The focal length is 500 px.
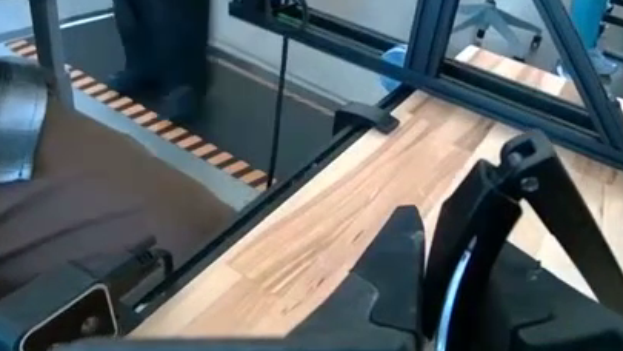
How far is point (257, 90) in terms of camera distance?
1.836 m

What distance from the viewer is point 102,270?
26.7 cm

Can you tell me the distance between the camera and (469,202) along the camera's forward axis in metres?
0.078

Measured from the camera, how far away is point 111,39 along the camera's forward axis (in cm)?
204.1

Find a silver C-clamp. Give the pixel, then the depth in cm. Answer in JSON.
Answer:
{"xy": [469, 277], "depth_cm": 7.5}

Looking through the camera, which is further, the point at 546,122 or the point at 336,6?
the point at 336,6

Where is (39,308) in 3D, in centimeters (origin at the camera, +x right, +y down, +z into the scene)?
(-11.8, 5.8, 23.9)

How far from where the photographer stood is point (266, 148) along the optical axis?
155.9cm

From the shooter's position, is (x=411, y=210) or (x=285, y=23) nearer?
(x=411, y=210)

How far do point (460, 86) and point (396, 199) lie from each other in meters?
0.203

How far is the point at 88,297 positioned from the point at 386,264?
0.214m

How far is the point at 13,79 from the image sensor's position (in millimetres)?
535

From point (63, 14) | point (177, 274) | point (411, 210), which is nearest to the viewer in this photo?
point (411, 210)

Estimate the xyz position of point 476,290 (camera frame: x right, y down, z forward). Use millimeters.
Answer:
(25, 17, 74)

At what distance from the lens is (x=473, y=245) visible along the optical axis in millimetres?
76

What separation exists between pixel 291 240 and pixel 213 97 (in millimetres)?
1482

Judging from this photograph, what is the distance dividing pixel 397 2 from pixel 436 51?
2249 mm

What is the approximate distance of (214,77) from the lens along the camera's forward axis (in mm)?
1880
